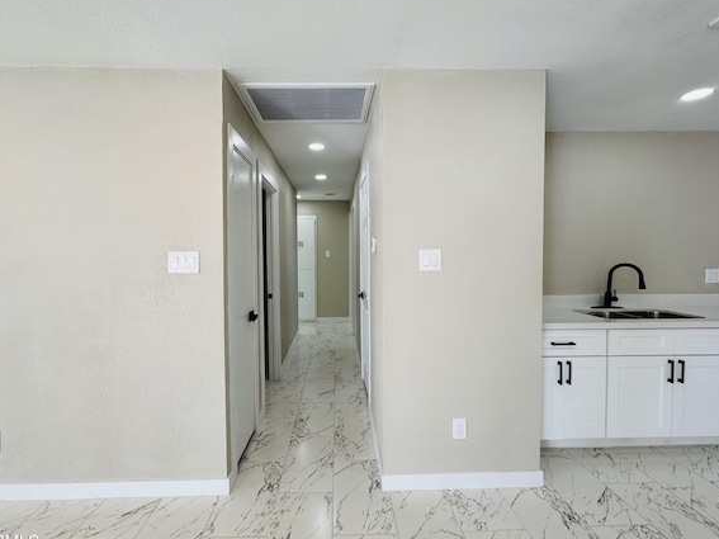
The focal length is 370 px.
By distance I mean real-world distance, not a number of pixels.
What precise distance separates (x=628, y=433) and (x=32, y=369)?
3538mm

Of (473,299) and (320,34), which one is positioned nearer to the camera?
(320,34)

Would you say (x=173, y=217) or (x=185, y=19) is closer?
(x=185, y=19)

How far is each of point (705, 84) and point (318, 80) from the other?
2305mm

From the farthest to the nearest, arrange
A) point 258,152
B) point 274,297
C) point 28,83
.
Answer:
point 274,297 > point 258,152 > point 28,83

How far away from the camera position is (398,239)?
204cm

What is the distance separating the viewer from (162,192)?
76.2 inches

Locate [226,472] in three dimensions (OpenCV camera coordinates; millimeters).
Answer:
(-737, 1116, 2010)

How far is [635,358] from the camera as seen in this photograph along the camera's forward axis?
2.43 metres

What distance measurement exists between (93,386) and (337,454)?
1.51 m

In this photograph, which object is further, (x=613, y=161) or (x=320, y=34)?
(x=613, y=161)

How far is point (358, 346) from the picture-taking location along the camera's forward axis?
484cm

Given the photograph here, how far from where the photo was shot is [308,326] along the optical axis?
6.47m

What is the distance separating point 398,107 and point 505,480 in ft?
7.08

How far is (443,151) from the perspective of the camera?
2032mm

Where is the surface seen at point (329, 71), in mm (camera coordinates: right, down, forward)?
(-170, -1081, 1992)

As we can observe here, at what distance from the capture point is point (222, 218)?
1965 millimetres

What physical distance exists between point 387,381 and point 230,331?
0.93 m

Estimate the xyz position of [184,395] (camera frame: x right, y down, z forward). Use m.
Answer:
(-0.96, 0.68, 1.97)

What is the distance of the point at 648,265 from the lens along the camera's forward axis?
3.07 m

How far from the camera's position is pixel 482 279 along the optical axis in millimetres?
2077

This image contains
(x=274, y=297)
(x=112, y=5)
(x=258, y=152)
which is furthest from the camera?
(x=274, y=297)

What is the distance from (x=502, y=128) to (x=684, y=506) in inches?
86.5
